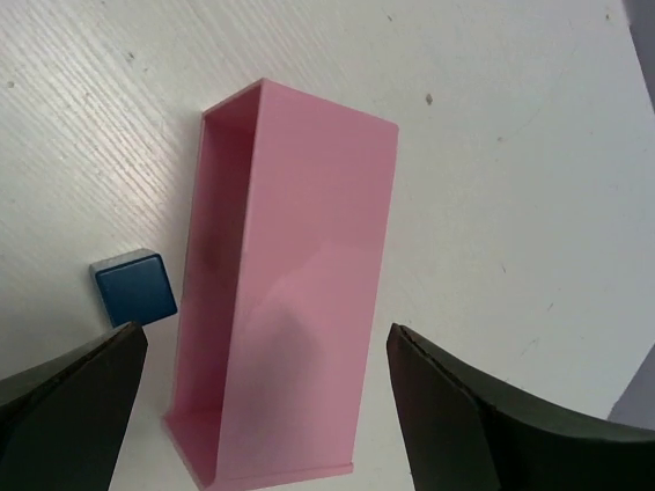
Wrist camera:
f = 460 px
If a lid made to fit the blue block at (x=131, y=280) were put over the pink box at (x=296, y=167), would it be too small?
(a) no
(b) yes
(b)
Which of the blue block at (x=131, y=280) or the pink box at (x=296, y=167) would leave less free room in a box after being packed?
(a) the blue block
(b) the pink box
(b)
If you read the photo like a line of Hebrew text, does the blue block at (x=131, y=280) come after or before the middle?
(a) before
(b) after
(b)
